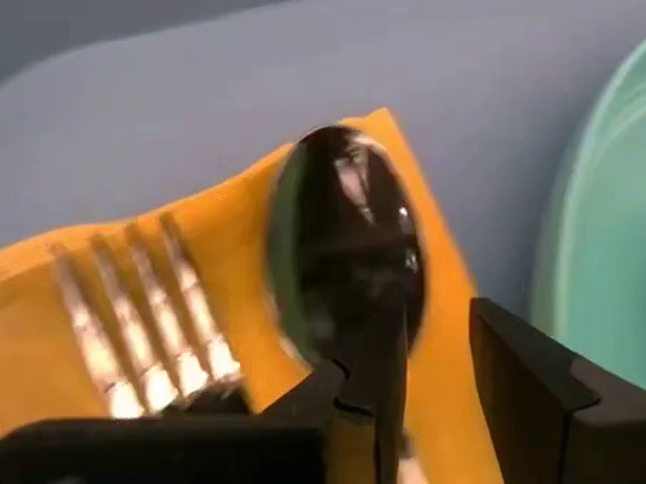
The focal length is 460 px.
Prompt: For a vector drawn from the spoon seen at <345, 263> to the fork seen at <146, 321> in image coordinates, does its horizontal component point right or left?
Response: Left

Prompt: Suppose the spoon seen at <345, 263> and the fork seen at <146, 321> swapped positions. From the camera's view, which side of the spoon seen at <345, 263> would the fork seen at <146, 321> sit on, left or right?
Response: Right

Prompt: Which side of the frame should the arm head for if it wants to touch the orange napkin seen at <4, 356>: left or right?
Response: Left

